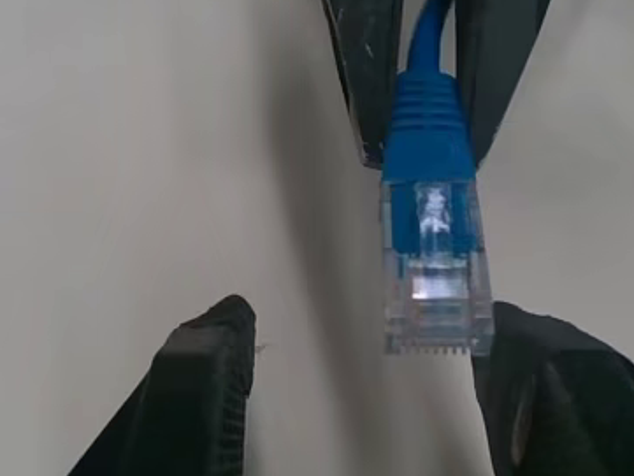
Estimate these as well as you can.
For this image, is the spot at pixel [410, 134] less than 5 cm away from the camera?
No

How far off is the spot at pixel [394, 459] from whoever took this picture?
Roughly 13.4 cm from the viewpoint.

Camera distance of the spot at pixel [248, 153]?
18.8 cm.

